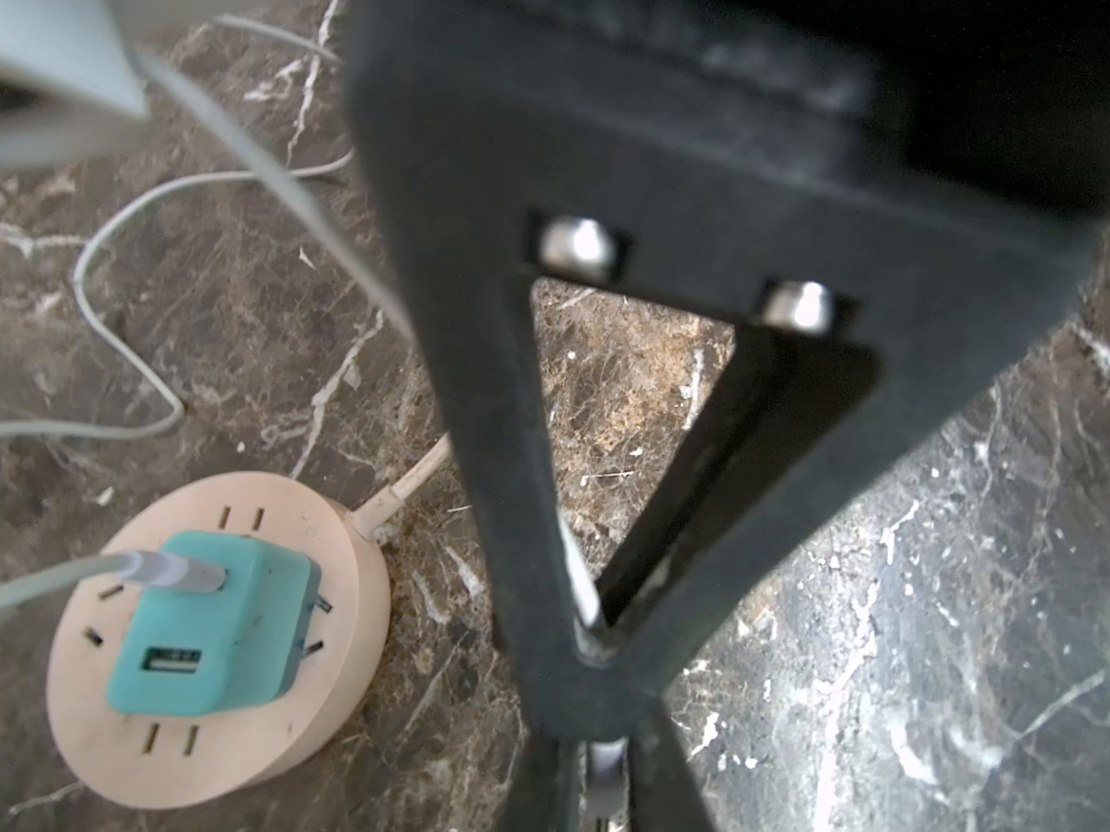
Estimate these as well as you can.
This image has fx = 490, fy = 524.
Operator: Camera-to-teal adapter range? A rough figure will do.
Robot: 118 mm
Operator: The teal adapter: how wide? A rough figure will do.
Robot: 46 mm
